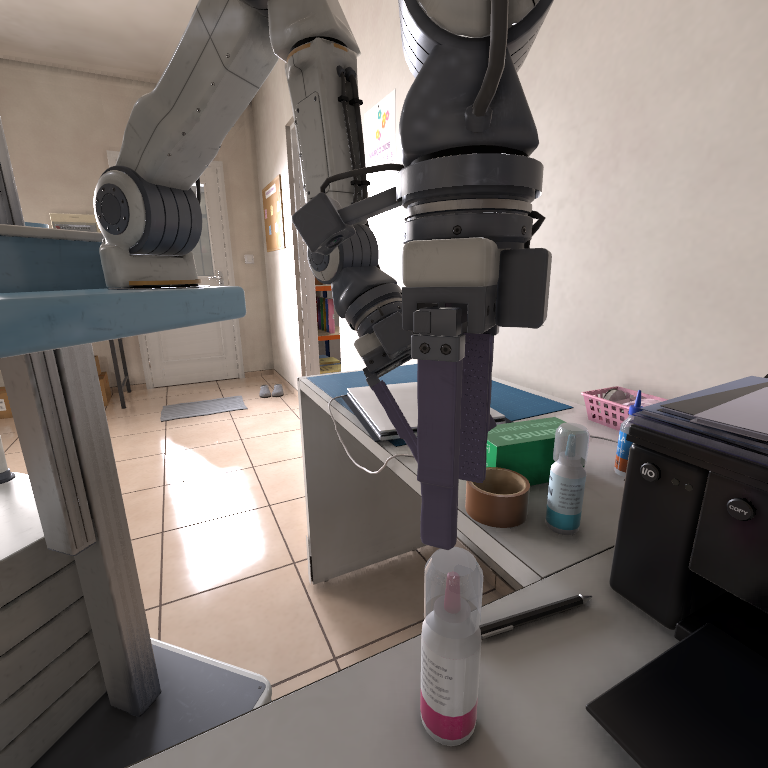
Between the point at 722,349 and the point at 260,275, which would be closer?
the point at 722,349

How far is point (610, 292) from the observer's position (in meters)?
0.916

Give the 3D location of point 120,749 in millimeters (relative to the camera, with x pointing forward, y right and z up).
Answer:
(755, -482, -669)

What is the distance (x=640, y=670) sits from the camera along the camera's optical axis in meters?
0.305

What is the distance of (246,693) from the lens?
33.58 inches

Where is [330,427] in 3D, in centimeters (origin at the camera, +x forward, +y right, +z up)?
(132.2, -17.1, -13.9)

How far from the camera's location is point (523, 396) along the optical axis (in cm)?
103.4

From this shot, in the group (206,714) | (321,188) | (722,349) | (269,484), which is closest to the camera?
(321,188)

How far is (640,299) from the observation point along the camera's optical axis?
859 millimetres

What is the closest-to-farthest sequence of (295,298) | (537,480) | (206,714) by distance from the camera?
1. (537,480)
2. (206,714)
3. (295,298)

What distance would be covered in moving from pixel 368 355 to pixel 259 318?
4093mm

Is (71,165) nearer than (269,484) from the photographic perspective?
No

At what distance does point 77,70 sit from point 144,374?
96.68 inches

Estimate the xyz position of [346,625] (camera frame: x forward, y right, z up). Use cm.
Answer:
(128.2, -11.6, -75.0)

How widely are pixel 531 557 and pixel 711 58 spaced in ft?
2.876

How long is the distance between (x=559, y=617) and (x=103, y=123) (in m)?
4.511

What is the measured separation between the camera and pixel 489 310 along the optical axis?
18.4 cm

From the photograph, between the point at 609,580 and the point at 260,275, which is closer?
the point at 609,580

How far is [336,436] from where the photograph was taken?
4.393ft

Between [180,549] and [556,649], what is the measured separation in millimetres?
1669

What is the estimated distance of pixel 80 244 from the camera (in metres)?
0.582

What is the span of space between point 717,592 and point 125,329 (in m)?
0.652

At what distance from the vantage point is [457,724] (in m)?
0.271
